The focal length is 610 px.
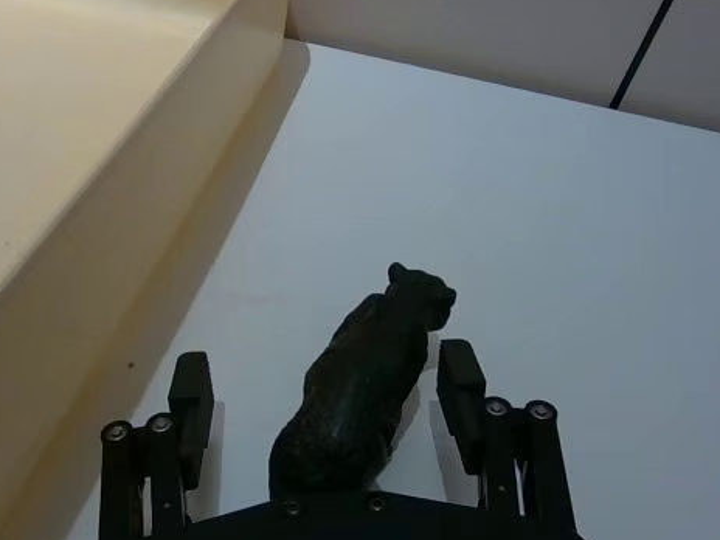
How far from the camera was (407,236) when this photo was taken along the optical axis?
10.23 inches

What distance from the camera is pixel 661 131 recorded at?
1.110 ft

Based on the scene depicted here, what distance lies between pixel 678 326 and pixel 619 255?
0.130 ft

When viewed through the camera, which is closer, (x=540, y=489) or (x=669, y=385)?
(x=540, y=489)

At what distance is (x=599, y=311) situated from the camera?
25.3 cm

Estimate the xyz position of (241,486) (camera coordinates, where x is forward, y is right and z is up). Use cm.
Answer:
(18.1, -3.5, -6.4)

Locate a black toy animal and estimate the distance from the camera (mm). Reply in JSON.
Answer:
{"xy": [362, 384], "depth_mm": 155}

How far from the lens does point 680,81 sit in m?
0.339

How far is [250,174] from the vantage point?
26.7cm

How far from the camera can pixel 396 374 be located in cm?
17.1

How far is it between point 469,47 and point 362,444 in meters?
0.264

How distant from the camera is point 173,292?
221 millimetres

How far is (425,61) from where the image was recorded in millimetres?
355

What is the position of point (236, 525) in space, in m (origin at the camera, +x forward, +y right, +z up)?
(0.115, -0.023, -0.048)

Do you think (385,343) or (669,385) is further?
(669,385)

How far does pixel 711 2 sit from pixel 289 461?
30.7 centimetres

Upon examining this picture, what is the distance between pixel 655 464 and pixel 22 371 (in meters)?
0.195

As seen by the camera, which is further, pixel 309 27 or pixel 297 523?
pixel 309 27
